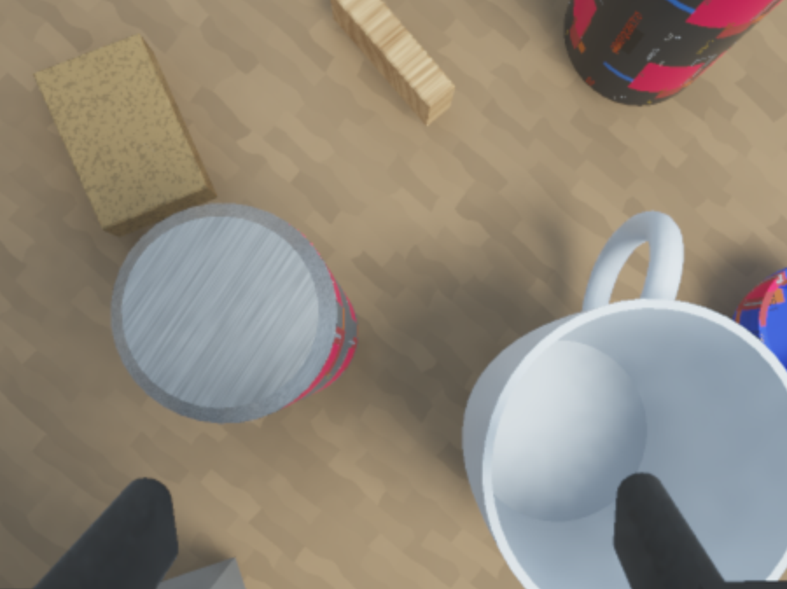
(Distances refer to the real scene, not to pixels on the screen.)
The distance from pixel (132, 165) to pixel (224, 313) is 147 millimeters.
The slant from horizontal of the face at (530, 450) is 0 degrees.
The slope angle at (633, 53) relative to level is 90 degrees.
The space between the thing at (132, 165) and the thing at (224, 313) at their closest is 40 millimeters.
